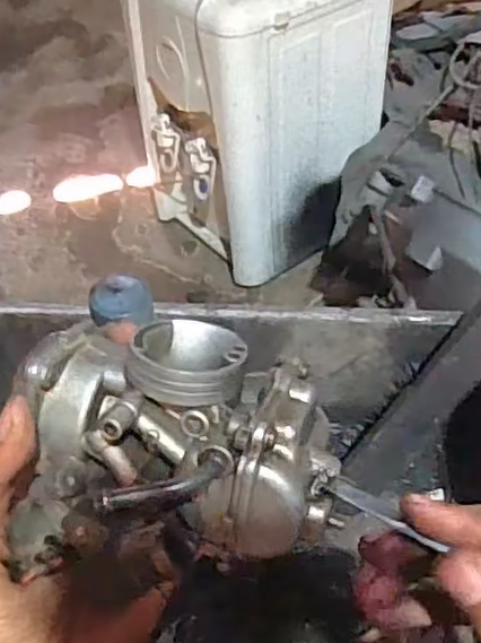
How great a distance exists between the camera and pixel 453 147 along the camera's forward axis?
108.3cm

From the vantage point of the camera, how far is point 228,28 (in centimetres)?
88.0

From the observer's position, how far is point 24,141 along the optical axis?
1.57 meters

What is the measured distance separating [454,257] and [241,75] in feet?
1.35

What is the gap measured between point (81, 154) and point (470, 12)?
2.717ft

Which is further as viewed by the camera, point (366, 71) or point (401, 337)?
point (366, 71)

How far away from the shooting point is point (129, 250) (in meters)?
1.29

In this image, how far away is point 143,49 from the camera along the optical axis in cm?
107.0

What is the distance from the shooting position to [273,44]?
0.92m

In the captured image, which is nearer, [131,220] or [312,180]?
[312,180]

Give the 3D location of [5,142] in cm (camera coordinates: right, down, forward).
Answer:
(-52.6, -39.9, 157.7)

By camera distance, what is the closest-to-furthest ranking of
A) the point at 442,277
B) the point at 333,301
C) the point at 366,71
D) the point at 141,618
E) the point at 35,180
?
the point at 141,618 < the point at 442,277 < the point at 366,71 < the point at 333,301 < the point at 35,180

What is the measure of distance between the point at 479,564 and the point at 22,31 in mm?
2042

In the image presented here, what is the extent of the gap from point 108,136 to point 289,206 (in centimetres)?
62.8

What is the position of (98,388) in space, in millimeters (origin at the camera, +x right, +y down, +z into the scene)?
(-50, 24, 250)

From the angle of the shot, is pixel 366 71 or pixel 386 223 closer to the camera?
pixel 386 223

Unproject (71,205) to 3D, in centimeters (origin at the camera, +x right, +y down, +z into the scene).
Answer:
(-32.8, -22.6, 136.9)

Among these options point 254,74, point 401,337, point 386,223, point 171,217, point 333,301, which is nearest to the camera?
point 401,337

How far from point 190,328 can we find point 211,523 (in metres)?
0.07

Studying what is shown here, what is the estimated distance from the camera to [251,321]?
0.51 metres

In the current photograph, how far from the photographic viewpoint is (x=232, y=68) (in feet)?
2.99

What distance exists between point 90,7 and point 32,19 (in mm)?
168

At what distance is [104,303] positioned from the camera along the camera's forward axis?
0.35 metres
